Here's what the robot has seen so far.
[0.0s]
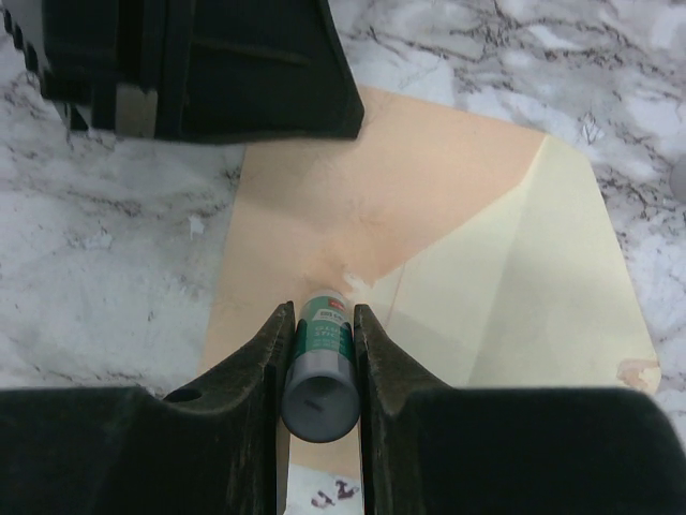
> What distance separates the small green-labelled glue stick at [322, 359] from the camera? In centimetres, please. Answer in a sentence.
The camera is 10.5 cm from the small green-labelled glue stick at [322, 359].
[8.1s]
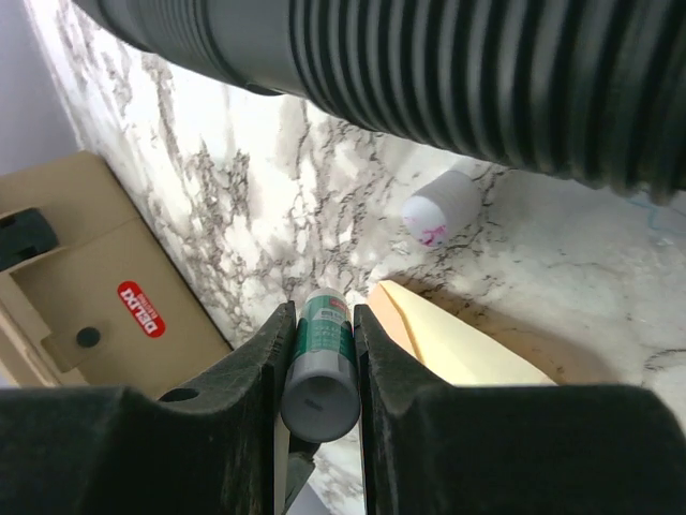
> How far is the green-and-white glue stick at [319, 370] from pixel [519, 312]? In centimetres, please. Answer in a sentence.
It comes to 9.1 cm.
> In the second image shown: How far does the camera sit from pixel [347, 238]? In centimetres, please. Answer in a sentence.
Its depth is about 22.0 cm.
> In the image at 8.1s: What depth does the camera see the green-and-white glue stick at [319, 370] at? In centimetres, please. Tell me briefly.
Roughly 10.7 cm from the viewpoint.
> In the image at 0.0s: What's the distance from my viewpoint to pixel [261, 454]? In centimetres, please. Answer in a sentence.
The depth is 8.2 cm.
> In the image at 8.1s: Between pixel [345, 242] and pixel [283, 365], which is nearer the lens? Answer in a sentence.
It looks like pixel [283, 365] is nearer.
